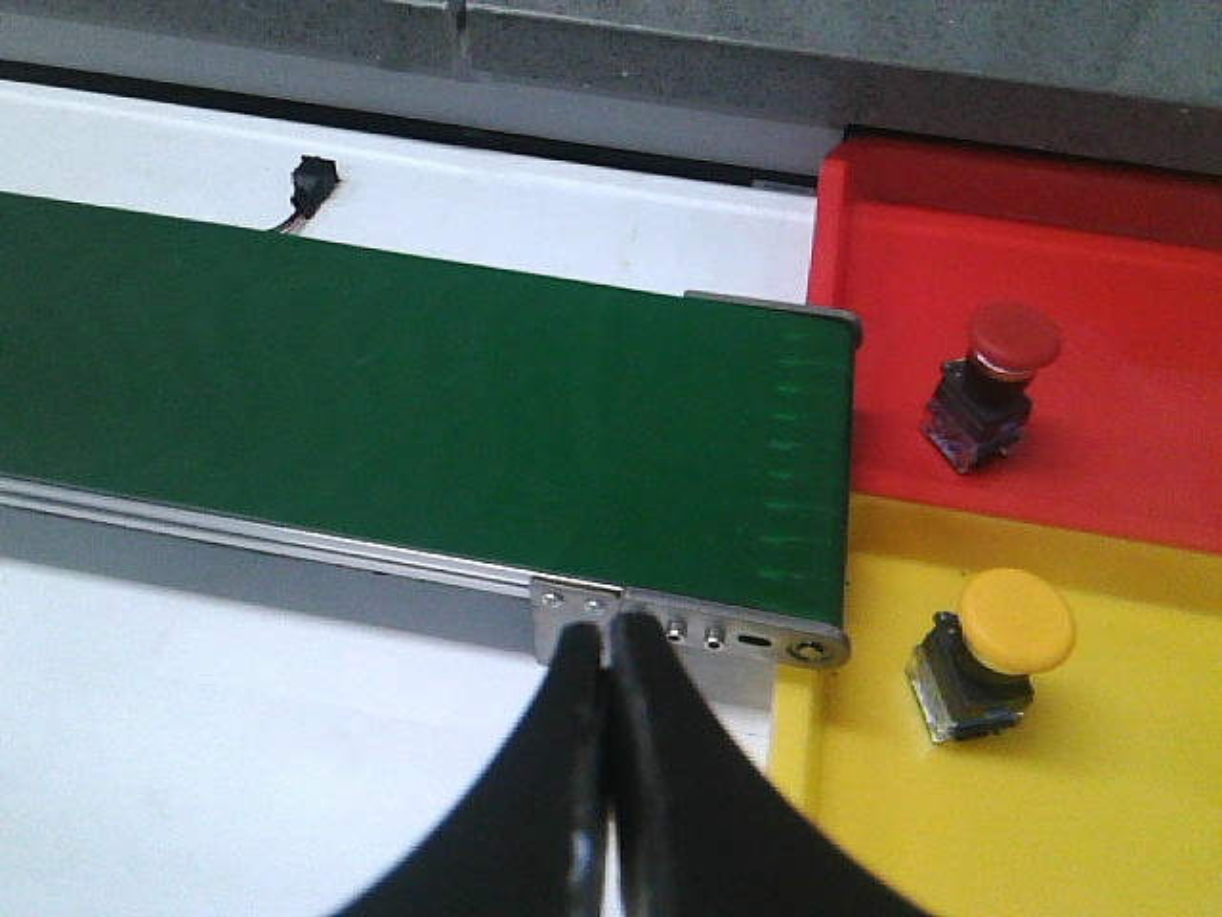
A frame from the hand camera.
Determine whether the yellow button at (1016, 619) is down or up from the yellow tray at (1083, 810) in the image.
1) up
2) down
1
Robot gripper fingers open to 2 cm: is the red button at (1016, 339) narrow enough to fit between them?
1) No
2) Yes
1
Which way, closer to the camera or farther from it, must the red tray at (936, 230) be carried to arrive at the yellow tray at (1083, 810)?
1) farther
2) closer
2
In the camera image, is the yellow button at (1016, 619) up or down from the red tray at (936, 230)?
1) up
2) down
2
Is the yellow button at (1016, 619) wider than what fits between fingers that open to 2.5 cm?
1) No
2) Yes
2
